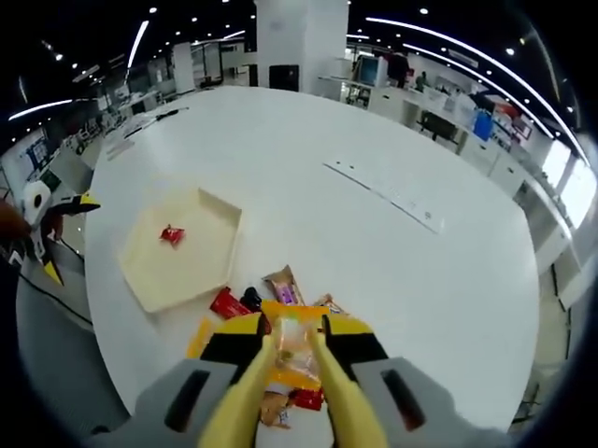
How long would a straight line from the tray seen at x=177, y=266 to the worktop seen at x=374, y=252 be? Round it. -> Looks like 12 in.
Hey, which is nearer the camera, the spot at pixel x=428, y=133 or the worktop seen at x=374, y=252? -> It's the worktop seen at x=374, y=252.
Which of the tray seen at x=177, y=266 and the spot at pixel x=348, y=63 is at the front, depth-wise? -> The tray seen at x=177, y=266, it seems.
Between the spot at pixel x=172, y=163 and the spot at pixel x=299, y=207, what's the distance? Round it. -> Best guess: 15 in.
